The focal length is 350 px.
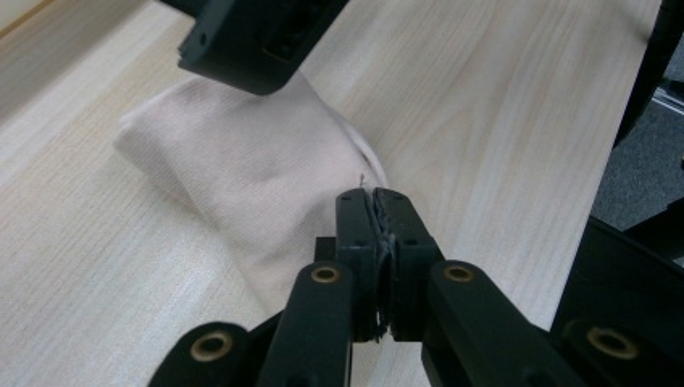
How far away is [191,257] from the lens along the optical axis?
0.397 feet

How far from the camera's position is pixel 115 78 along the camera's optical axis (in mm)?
139

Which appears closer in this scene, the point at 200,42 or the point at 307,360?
the point at 307,360

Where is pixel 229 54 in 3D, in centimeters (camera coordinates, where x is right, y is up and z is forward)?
(-2.7, 3.3, 8.2)

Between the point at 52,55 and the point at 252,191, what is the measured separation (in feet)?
0.348

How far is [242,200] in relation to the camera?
114 millimetres

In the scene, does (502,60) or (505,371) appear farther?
(502,60)

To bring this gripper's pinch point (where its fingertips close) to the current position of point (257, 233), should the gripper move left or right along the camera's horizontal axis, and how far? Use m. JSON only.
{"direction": "left", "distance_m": 0.036}

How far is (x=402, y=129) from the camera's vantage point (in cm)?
14.2

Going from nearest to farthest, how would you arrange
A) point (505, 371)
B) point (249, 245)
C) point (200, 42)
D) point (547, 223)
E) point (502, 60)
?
point (505, 371) < point (200, 42) < point (249, 245) < point (547, 223) < point (502, 60)

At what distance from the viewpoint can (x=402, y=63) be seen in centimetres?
15.1

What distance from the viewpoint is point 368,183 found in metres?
0.113

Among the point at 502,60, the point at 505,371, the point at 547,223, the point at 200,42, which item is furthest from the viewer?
the point at 502,60

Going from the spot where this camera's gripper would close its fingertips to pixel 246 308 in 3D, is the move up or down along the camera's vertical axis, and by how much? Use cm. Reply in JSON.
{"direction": "down", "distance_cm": 3.0}

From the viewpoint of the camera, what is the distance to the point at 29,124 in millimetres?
131

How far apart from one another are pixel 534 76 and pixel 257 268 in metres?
0.142

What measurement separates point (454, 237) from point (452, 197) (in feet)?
0.051

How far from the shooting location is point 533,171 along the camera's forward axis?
5.50 inches

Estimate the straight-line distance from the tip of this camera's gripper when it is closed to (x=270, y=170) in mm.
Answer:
37

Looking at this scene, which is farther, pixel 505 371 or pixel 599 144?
pixel 599 144

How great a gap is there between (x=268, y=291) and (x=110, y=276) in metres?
0.058

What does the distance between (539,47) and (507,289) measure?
11.1 cm

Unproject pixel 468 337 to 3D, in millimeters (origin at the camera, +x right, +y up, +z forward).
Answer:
(18, -21, 51)

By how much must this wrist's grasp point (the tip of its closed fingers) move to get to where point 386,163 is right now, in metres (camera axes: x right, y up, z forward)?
(0.008, 0.019, 0.023)

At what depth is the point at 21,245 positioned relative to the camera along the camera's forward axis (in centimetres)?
11.8

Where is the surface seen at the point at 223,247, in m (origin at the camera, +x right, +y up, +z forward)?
(-0.042, -0.019, 0.123)

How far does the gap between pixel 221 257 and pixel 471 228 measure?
91 millimetres
